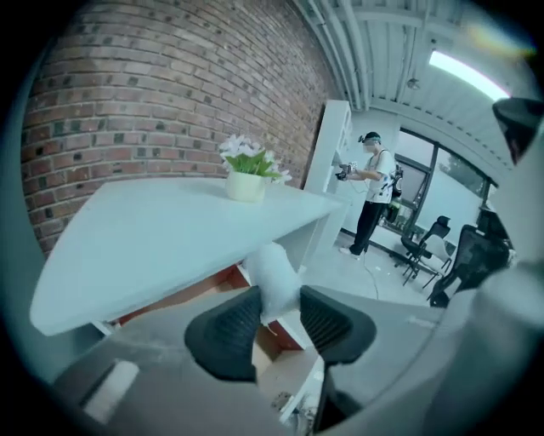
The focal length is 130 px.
Query: i need the depth for the spot at 172,255
Use m.
Result: 0.128 m
Query: Find the distance between the spot at 300,139 and the camera. Use m.
Result: 1.179 m
Query: Where along the depth axis is the spot at 161,213, counting from the camera, in m?
Result: 0.201 m
Query: The spot at 330,112 or the spot at 220,158, farther from camera?
Result: The spot at 330,112
Query: depth check: the spot at 339,152 beyond the spot at 290,111?
Result: Yes
Query: how far is the spot at 172,255 from the spot at 339,152 in real life
Use m.
Result: 1.822 m
